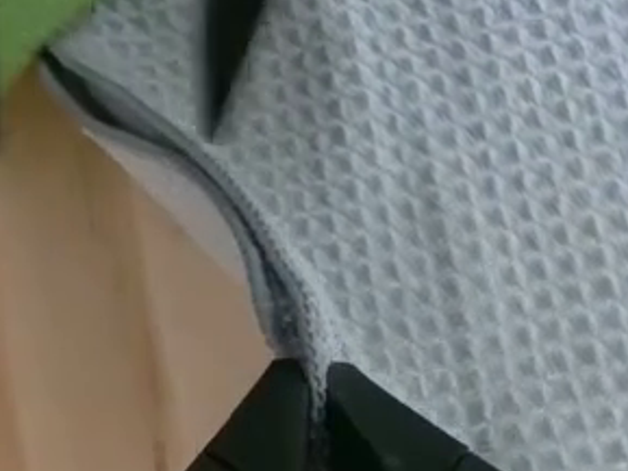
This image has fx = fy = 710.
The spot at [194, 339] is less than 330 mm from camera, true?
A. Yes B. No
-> A.
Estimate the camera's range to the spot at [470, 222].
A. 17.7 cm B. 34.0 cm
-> A.
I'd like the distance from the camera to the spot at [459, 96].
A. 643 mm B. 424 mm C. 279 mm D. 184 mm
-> D.
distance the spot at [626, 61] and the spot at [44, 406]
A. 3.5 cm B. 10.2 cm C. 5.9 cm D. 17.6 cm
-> D.
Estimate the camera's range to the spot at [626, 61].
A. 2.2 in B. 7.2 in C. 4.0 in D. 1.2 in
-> B.
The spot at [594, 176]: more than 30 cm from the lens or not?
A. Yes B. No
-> B.
